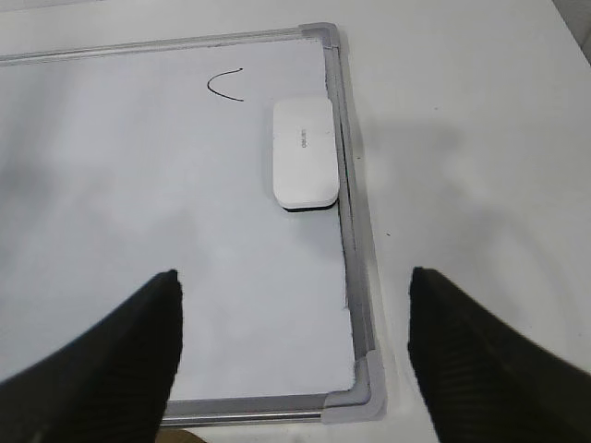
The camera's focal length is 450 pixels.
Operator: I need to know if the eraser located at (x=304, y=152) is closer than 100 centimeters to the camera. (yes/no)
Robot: Yes.
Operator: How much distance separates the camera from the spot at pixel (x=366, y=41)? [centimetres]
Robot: Approximately 56.3 centimeters.
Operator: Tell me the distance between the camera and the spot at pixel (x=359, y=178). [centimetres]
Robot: Approximately 45.6 centimeters.
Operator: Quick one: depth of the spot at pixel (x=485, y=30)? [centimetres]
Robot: Approximately 55.4 centimeters.
